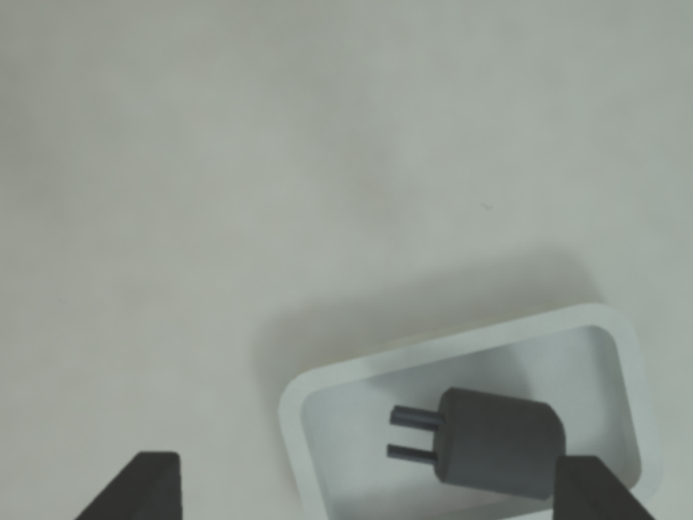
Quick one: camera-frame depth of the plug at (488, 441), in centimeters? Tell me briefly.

I'd say 14.4 cm.

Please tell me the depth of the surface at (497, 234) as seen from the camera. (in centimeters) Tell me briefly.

17.1 cm.

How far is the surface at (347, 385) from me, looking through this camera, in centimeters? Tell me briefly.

Estimated at 17.6 cm.

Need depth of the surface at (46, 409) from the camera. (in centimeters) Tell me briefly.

Its depth is about 18.9 cm.

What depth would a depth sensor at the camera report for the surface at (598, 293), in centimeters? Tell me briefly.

The surface at (598, 293) sits about 16.9 cm away.

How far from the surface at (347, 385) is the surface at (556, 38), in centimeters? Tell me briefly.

Close to 13.1 cm.

